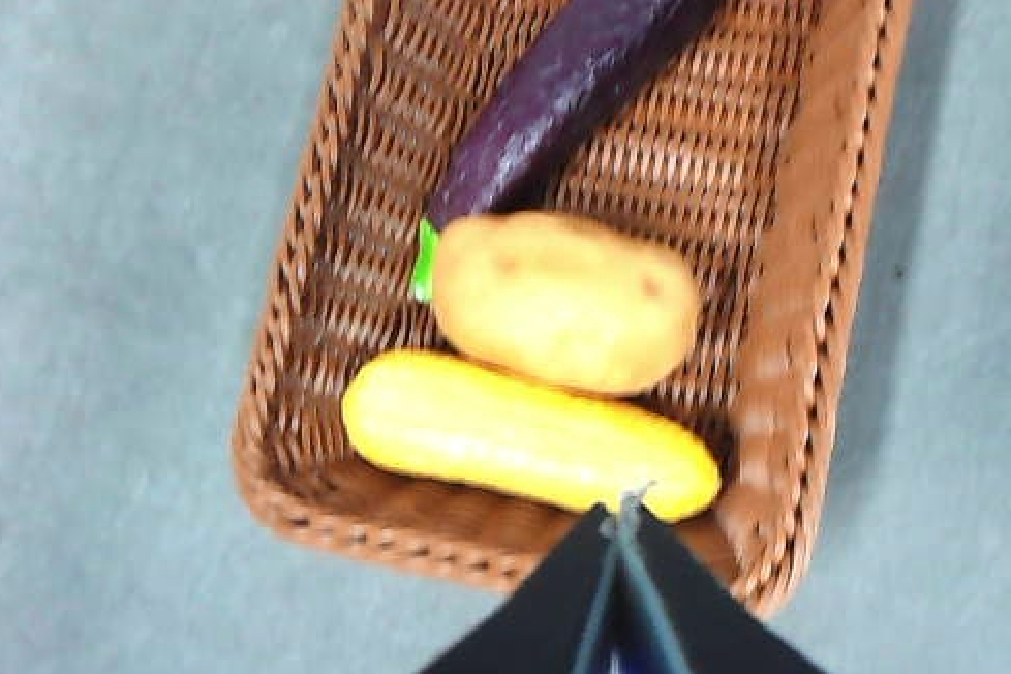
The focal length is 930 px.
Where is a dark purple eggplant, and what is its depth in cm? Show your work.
Location: (584, 63)
Opposite edges: (513, 68), (588, 139)
Size in the image = √((588 − 513)² + (139 − 68)²) = 103 px
Actual size ≈ 3.7 cm
Depth = focal length × actual size ÷ size in the image = 930 × 3.7 ÷ 103 = 33.4 cm
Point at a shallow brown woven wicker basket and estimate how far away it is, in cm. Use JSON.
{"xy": [594, 201], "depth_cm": 36.2}
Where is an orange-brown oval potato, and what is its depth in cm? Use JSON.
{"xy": [567, 300], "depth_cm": 29.4}
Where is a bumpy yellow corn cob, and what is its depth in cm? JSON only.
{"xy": [528, 437], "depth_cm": 30.6}
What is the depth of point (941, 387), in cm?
34.3
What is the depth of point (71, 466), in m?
0.383
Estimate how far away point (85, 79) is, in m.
0.412
